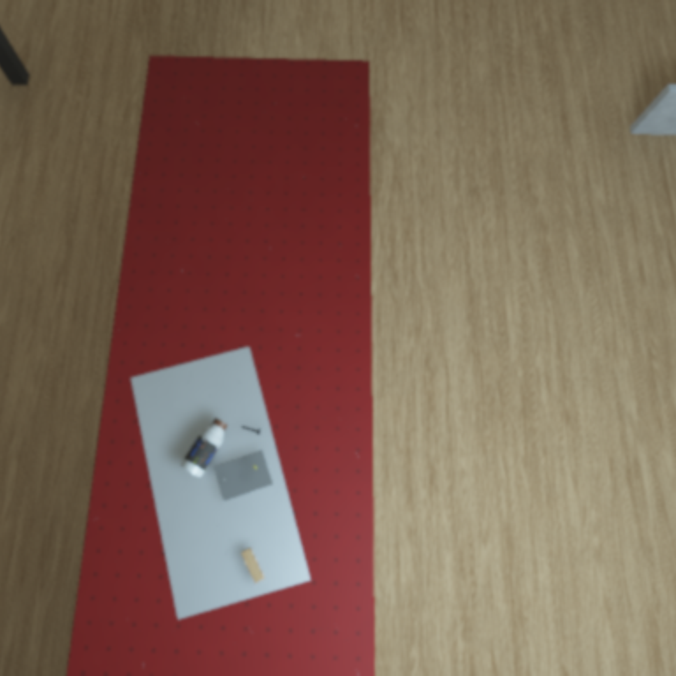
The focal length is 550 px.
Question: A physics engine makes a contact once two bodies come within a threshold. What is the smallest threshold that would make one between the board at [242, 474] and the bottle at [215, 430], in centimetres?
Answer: 1.2

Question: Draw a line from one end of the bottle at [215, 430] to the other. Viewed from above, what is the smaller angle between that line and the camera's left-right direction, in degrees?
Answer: 60

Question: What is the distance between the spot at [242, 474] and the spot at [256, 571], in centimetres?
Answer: 17.7

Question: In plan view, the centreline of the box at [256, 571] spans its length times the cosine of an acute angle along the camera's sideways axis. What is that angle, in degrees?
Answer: 61

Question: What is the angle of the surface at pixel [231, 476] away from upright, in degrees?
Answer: 89

